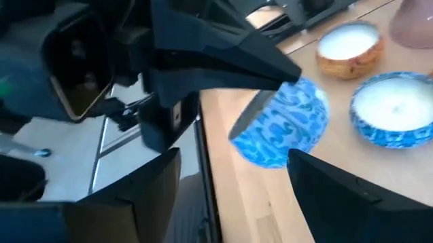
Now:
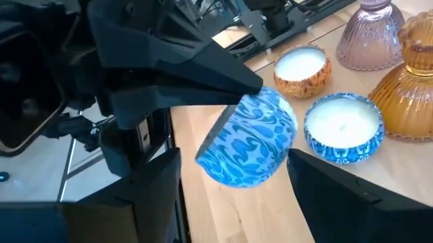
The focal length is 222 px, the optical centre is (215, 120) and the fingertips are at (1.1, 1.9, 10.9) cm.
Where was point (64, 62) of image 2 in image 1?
[120, 40]
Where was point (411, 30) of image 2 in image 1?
out of view
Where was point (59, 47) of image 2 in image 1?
[116, 26]
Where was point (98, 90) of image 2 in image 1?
[144, 69]
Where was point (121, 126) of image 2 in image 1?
[162, 103]
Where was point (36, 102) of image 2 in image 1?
[94, 76]
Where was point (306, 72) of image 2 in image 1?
[353, 50]
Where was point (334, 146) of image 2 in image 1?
[386, 129]
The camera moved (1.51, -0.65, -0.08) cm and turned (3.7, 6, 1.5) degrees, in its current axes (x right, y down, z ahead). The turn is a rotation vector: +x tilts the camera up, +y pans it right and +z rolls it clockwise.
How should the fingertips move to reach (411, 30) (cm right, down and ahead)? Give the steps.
Match in image 1: out of view, so can't triangulate
Depth ≈ 14.2 cm
Right of the camera ≈ 12.7 cm
Down from the camera ≈ -5.8 cm
Offset = (right, down, depth) − fingertips = (12.7, -5.8, 14.2) − (1.1, 1.9, 10.9) = (11.6, -7.7, 3.3) cm
Is that point where the fingertips would close? no
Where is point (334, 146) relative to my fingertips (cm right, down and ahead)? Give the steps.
Match in image 1: (386, 129)
Lens distortion: small
Without the rotation = (386, 129) rotated by (-3.7, -6, -1.5) degrees = (353, 138)
Parallax in x = 353 − 334 = 19 px
Pixels from centre = 353 − 215 = 138 px
Depth = (focal length × move right − pixels from centre × move ahead) / parallax = (222 × 1.51 − 138 × (-0.08)) / 19 = (335.22 − (-11.04)) / 19 = 346.26 / 19 = 18.2 cm
Right of the camera = (x − centre x) × depth / focal length = (334 − 215) × 18.2 / 222 = 9.8 cm
Down from the camera = (y − centre y) × depth / focal length = (146 − 120) × 18.2 / 222 = 2.1 cm
Offset = (right, down, depth) − fingertips = (9.8, 2.1, 18.2) − (1.1, 1.9, 10.9) = (8.7, 0.2, 7.3) cm
Is that point where the fingertips would close? no
